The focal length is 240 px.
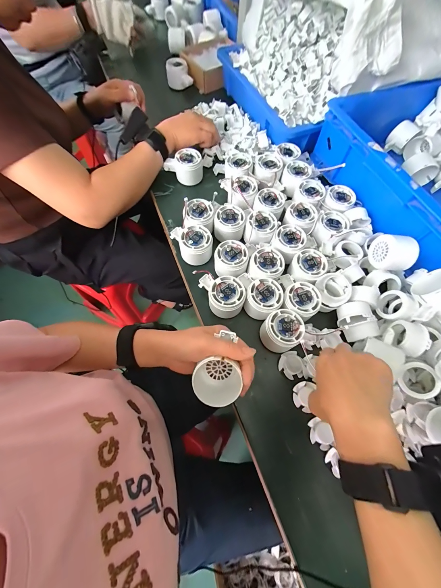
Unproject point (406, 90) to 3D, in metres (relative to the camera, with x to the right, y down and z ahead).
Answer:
(0.395, -0.431, 0.500)

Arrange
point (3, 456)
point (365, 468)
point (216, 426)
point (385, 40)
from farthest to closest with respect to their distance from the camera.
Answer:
point (216, 426) → point (385, 40) → point (365, 468) → point (3, 456)

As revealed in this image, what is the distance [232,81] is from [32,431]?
2.589 ft

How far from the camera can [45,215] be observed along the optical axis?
1.678 ft

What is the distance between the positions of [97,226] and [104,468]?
16.05 inches

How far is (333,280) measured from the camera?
1.353 feet

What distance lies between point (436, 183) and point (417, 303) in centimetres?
34.8

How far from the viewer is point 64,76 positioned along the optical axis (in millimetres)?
885

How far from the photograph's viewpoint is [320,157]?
1.799 ft

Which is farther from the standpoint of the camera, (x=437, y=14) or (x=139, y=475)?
(x=437, y=14)

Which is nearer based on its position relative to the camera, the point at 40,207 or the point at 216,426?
the point at 40,207

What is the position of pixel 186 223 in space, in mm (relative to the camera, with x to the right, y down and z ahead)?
(-61, -126, 421)

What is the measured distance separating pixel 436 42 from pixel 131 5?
2.583 ft

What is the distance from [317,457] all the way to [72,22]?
1.21 meters

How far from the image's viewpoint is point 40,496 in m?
0.15

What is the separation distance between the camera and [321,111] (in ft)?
1.68

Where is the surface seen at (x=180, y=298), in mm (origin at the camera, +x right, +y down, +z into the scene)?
(-116, 12, 683)

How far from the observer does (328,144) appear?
51.4cm

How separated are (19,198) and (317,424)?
65.9 centimetres

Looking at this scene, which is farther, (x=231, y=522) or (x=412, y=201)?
(x=231, y=522)

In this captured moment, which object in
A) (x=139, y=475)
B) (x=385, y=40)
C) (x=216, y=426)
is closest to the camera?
(x=139, y=475)

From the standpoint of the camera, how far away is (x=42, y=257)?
0.59 metres

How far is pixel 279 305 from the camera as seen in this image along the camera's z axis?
36.5 cm
